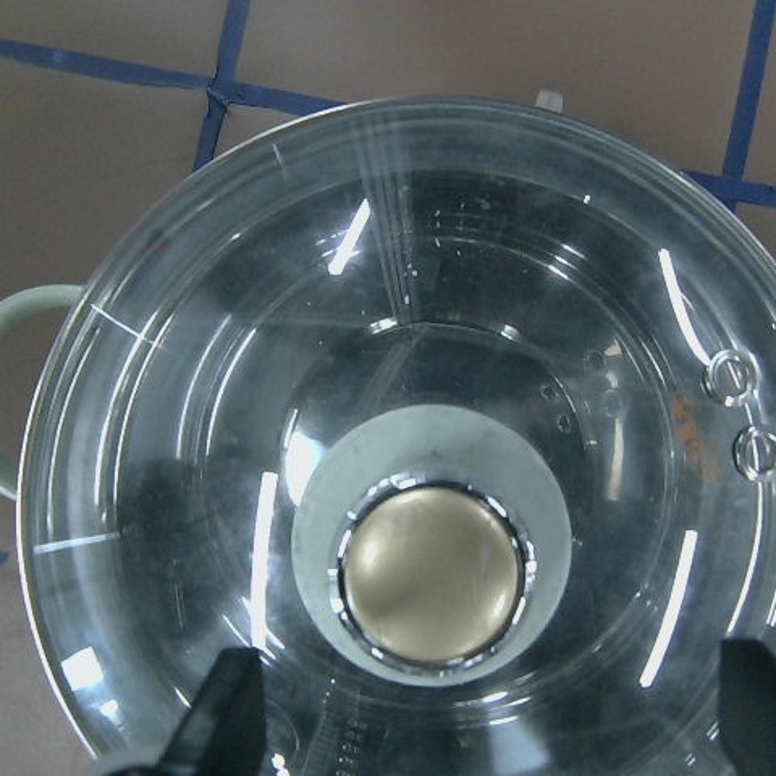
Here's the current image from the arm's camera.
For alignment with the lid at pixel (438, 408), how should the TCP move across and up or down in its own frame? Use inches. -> Shift 0.4 in to the left and 2.0 in up.
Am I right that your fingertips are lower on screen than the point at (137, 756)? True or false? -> False.
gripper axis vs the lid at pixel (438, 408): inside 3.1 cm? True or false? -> false
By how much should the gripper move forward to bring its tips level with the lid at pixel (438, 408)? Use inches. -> Estimated 1.1 in.
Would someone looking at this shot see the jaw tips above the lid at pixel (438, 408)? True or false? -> False.
